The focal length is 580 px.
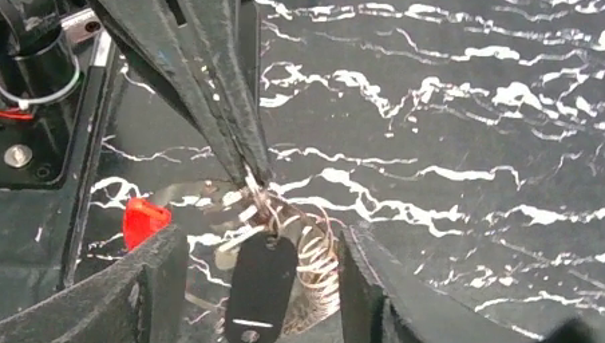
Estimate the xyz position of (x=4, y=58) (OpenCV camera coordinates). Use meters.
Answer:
(-0.205, -0.078, 0.392)

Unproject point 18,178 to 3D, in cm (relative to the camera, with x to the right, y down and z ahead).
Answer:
(-20.9, 0.5, 42.0)

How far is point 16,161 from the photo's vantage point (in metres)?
0.427

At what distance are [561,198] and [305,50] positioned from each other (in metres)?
0.252

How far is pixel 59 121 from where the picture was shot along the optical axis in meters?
0.451

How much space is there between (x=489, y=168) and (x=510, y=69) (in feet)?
0.402

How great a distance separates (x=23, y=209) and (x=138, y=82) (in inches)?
5.61

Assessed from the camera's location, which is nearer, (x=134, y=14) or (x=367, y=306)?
(x=367, y=306)

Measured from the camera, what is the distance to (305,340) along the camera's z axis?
38.1 cm

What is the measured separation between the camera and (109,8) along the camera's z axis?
6.45 inches

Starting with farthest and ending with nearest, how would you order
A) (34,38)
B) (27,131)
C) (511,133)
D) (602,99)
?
(602,99) > (511,133) > (27,131) > (34,38)

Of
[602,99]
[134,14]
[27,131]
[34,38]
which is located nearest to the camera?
[134,14]

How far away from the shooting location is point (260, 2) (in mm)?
562

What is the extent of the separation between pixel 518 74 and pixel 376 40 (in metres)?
0.135

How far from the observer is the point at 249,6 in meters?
0.219

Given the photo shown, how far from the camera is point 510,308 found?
1.341ft

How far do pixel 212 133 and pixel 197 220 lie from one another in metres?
0.254

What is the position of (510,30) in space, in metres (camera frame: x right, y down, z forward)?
(0.205, -0.139, 0.575)

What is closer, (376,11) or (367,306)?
(367,306)

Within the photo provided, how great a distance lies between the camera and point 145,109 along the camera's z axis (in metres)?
0.476

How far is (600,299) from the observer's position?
0.420m

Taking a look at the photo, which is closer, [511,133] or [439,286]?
[439,286]

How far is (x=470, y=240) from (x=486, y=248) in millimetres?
13
